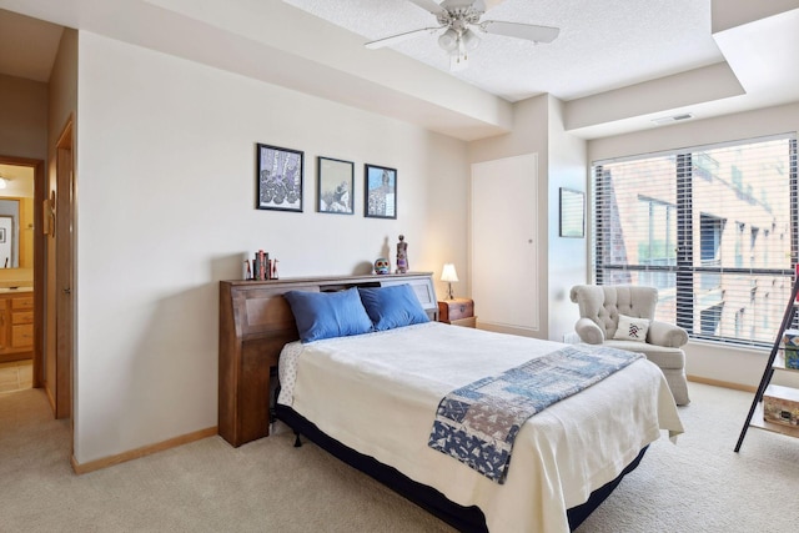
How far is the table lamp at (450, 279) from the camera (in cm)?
454.3
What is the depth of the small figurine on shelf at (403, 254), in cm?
414.1
